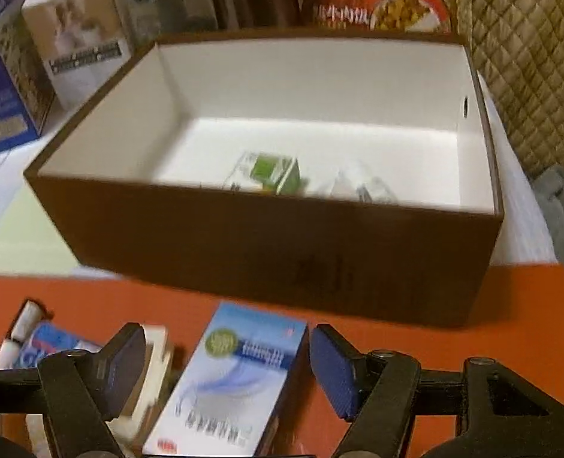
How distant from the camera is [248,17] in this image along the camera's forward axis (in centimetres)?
52.2

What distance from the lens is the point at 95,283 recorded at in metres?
0.38

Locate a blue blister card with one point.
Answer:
(53,342)

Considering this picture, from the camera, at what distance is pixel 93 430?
0.06 metres

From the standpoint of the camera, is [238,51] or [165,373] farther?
[238,51]

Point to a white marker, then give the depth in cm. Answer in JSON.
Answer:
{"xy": [21, 331], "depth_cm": 32.6}

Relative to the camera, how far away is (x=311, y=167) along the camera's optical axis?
0.45 m

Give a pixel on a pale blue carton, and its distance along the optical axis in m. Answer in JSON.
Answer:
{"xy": [229, 381], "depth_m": 0.264}

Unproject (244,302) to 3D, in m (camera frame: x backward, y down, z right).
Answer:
(-0.355, 0.059, -0.030)

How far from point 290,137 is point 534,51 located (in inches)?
16.61

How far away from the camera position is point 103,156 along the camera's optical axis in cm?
41.1

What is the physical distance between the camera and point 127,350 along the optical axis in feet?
0.36

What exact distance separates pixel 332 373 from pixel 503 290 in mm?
271

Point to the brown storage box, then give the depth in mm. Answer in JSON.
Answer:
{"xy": [271, 249], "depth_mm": 293}

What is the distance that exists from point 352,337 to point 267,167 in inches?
6.87

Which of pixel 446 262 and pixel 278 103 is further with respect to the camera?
pixel 278 103

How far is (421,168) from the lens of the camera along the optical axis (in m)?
0.43

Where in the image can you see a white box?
[153, 372]

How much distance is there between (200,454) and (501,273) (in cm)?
26.8

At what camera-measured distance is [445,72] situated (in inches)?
16.15

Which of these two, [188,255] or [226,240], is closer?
[226,240]

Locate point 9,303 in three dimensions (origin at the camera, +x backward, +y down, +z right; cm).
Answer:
(-37.5, 7.4, -26.4)

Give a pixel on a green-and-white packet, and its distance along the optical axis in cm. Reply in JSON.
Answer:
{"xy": [267, 171], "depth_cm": 40.6}
